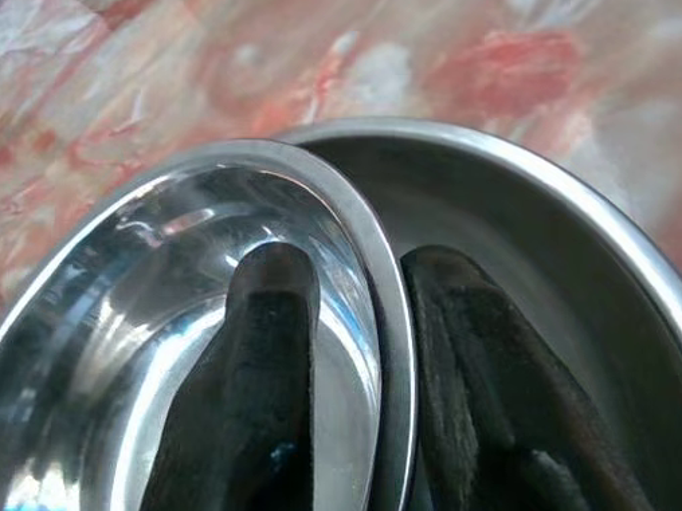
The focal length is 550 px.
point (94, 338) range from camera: 0.161 m
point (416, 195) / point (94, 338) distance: 0.107 m
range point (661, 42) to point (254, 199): 0.121 m
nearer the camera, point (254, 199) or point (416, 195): point (254, 199)
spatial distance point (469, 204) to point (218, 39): 0.208 m
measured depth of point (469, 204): 0.148 m
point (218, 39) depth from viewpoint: 0.295 m
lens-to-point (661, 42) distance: 0.154 m
